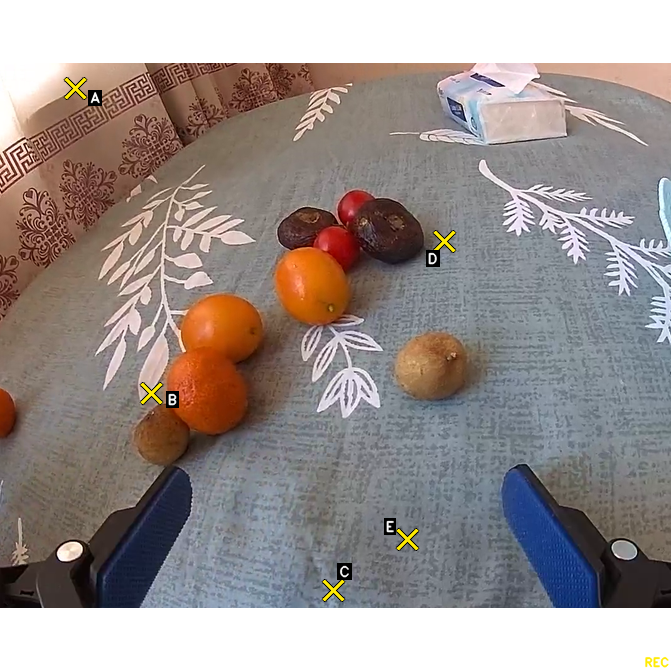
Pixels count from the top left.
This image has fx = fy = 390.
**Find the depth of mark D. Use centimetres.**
22.3

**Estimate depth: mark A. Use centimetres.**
43.7

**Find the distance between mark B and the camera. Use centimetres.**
20.1

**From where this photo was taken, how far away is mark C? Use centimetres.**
10.7

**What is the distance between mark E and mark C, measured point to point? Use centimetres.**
3.1

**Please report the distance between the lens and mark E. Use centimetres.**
11.5

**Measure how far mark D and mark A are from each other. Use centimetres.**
65.7

